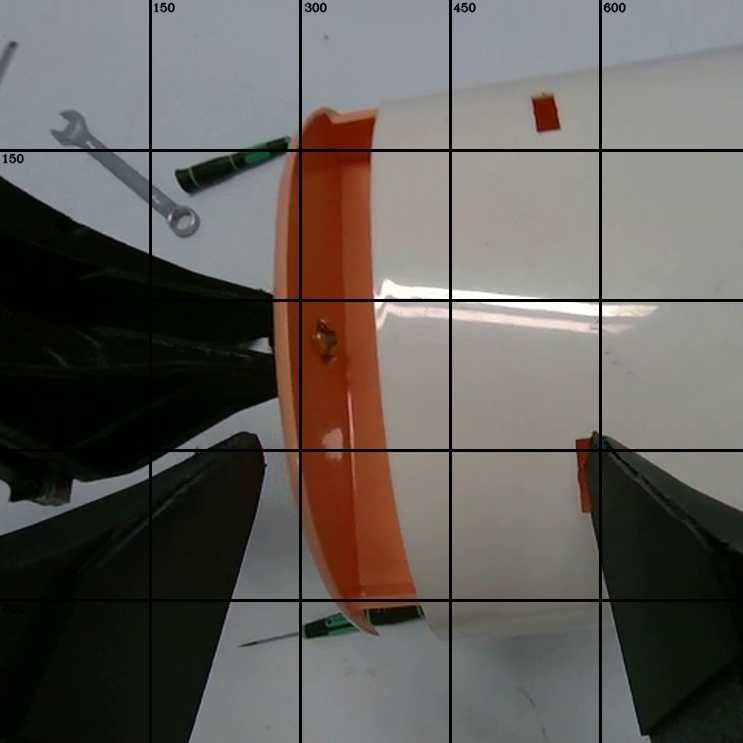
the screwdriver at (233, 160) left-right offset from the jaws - 17.1 cm left.
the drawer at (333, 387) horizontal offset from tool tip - 3.6 cm left.
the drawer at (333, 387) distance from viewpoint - 21.8 cm.
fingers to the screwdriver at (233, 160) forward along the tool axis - 36.3 cm.
